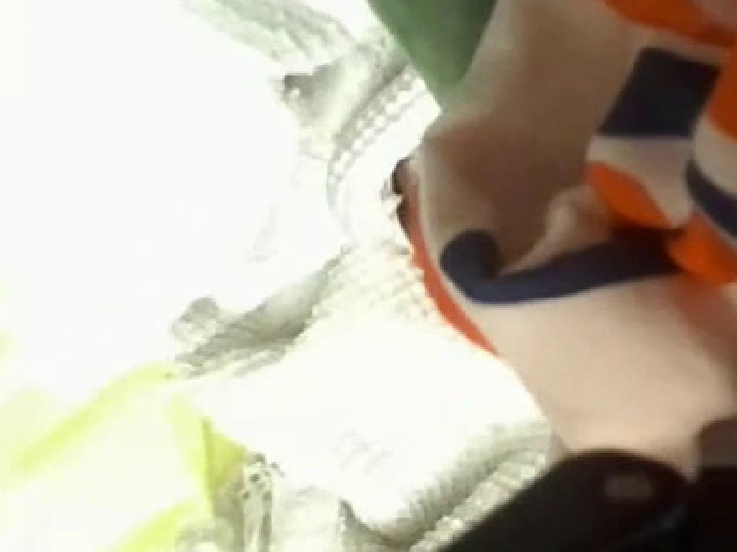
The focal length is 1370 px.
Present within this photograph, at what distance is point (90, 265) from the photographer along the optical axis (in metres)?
0.355

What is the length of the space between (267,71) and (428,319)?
7.2 centimetres

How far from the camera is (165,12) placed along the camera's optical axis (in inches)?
12.03

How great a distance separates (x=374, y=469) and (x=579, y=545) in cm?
27.8

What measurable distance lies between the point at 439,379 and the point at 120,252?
84 millimetres

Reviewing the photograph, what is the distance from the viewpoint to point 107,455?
1.489 feet

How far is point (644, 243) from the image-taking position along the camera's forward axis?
16.2 cm

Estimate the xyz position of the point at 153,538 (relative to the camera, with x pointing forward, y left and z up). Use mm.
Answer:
(451, 64, -81)

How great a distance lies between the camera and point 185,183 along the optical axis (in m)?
0.340

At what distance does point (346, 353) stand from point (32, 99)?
9.8cm

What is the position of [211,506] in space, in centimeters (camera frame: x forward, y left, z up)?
(44.2, 4.6, -7.0)

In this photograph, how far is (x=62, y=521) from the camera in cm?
46.1

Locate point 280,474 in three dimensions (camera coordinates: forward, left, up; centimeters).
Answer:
(40.1, 2.3, -5.6)

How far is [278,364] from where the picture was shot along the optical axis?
37.7 cm

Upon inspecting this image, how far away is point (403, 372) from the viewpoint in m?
0.358

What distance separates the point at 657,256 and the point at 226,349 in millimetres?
243

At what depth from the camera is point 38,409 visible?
1.508 ft

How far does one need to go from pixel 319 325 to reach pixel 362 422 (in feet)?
0.099
